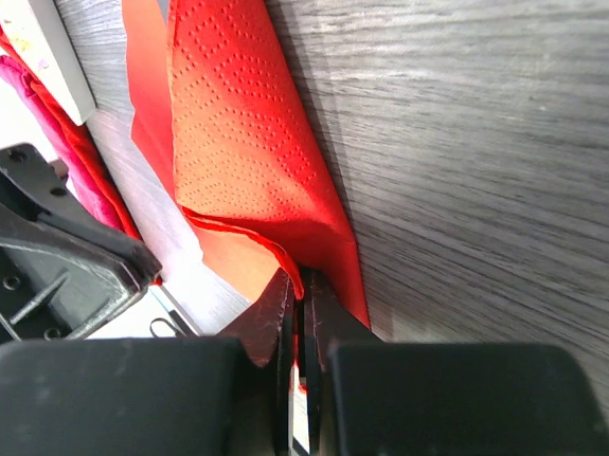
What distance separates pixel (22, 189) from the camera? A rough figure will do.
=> 20 cm
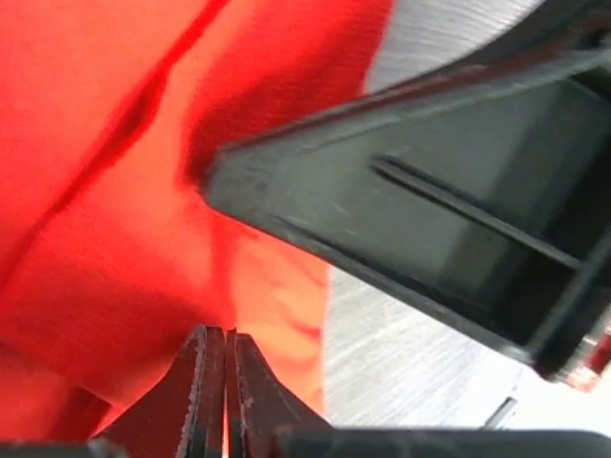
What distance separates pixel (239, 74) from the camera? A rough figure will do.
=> 14 cm
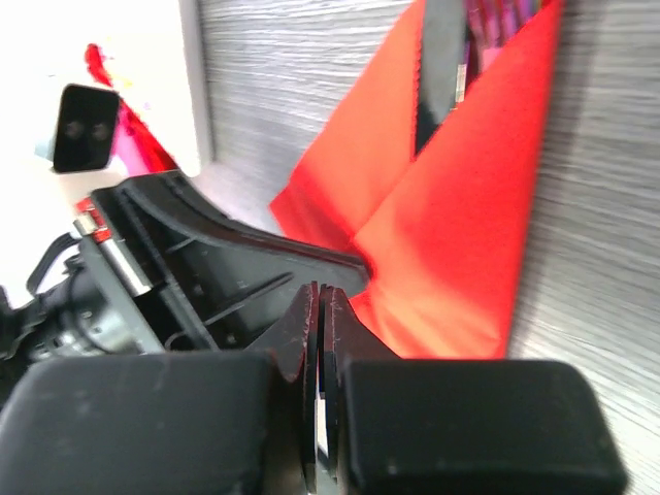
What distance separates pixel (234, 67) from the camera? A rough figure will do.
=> 24 cm
